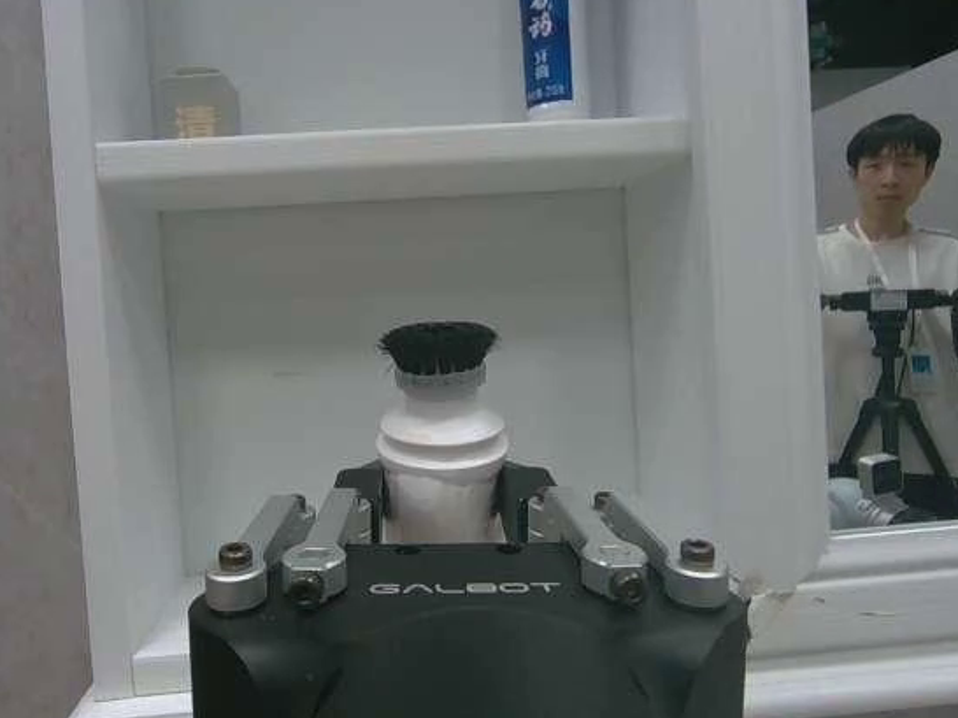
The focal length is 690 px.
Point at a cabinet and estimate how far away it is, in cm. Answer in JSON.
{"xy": [371, 158], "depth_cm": 29.3}
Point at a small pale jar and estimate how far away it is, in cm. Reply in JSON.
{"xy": [195, 104], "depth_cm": 32.0}
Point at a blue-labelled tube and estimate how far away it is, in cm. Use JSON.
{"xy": [543, 0], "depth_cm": 35.0}
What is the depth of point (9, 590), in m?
0.35
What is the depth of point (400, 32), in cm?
37.4
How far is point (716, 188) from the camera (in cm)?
28.1
